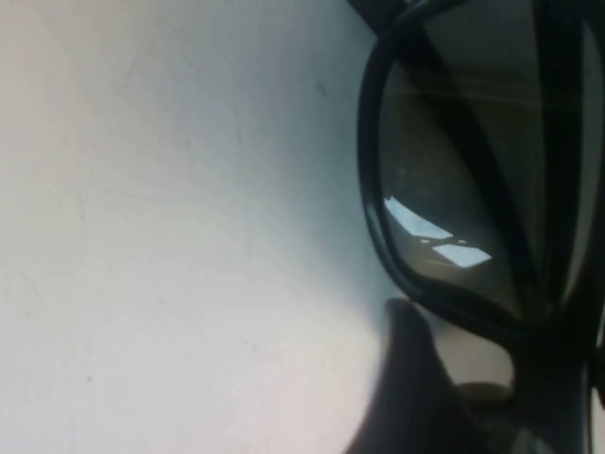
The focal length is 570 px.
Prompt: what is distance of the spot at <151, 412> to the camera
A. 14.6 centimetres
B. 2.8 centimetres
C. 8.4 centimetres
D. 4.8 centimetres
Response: A

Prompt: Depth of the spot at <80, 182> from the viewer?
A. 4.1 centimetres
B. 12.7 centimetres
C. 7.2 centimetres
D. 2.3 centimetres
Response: B

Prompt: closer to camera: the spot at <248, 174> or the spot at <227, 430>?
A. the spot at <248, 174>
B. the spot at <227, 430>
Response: A

